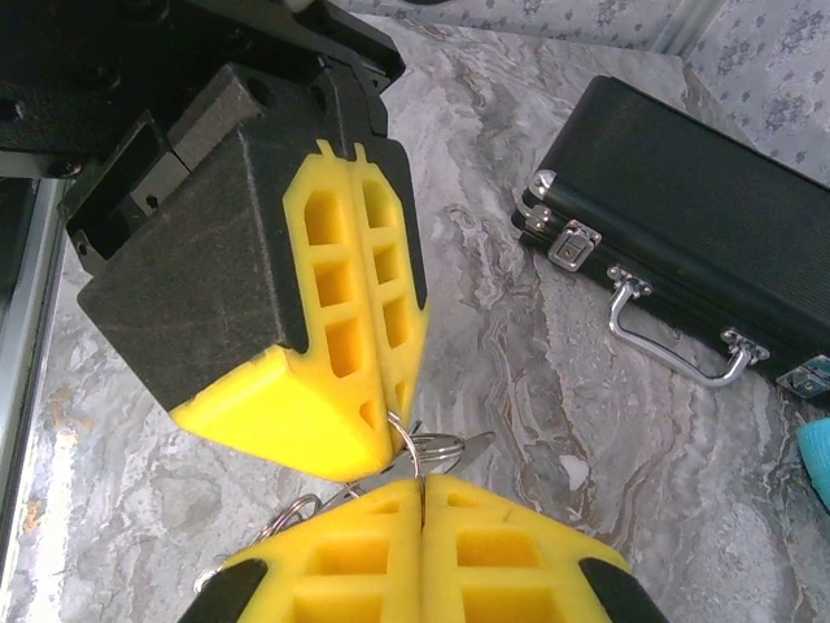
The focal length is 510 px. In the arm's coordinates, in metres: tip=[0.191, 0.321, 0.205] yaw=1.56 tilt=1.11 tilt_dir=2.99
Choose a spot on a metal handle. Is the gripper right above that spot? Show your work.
Metal handle: pixel (654, 348)
Where the gripper would land: (322, 620)
Error right in the image ≈ 0.222 m
Error up in the image ≈ 0.171 m
Image right, in the arm's axes = (cos(yaw), sin(yaw)) = (cos(1.56), sin(1.56)) = (0.011, 1.000)
Image up, in the arm's axes = (-sin(yaw), cos(yaw)) = (-1.000, 0.011)
Move = error right × image right + error up × image up = 0.222 × (0.011, 1.000) + 0.171 × (-1.000, 0.011) = (-0.169, 0.224) m
Target = tip + move = (0.191, 0.321) + (-0.169, 0.224) = (0.022, 0.545) m
Length of the move = √((-0.169)² + 0.224²) = 0.281 m
Lined up (within 0.02 m)? 0.281 ≥ 0.02, so no
